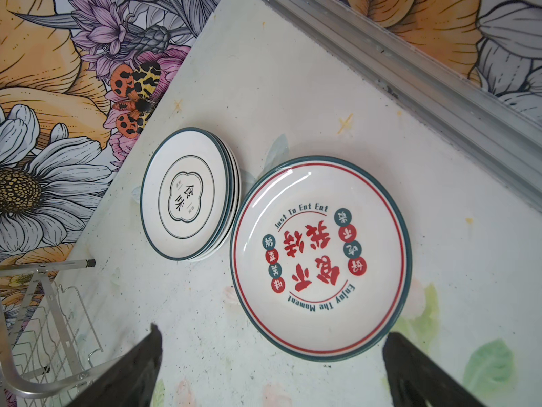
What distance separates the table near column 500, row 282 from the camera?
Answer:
about 7.2 in
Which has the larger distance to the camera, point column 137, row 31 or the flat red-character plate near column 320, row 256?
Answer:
point column 137, row 31
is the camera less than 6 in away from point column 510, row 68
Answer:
nope
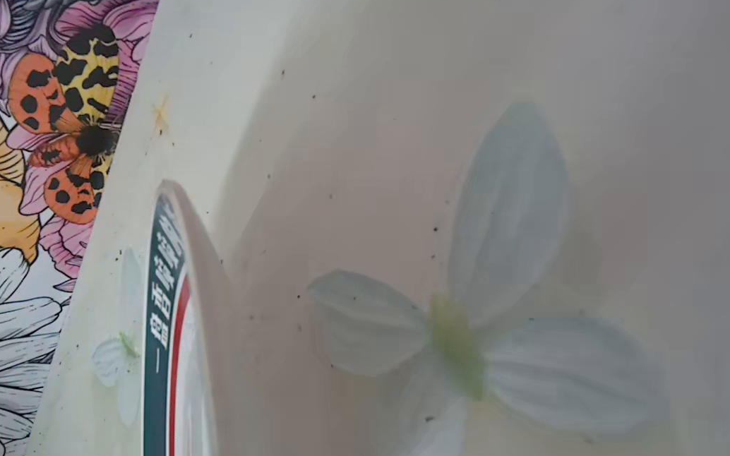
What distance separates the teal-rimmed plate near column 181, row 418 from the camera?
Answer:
about 6.3 in
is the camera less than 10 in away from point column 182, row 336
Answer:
yep
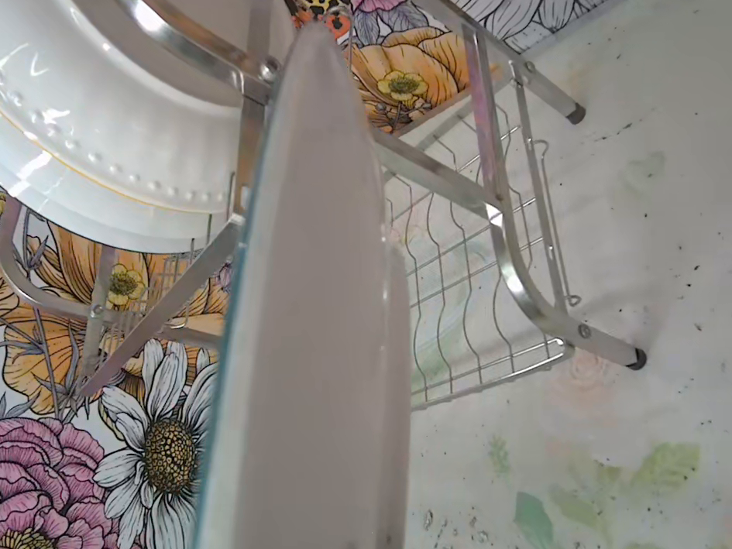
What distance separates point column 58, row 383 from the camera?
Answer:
about 27.9 in
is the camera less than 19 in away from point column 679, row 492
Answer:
yep
